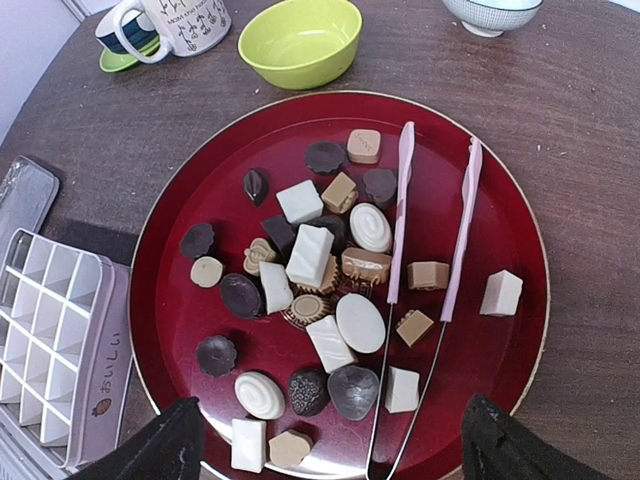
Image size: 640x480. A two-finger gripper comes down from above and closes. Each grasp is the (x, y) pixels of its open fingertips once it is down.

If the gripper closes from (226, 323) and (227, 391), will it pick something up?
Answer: Yes

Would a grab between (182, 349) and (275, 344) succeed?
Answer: Yes

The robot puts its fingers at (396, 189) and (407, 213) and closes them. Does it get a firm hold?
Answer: No

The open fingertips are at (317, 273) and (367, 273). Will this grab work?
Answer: No

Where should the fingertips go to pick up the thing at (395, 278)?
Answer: [[380, 221], [419, 225]]

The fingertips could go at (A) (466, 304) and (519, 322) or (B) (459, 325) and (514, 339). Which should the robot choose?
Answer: A

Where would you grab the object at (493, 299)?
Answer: [[475, 288], [520, 302]]

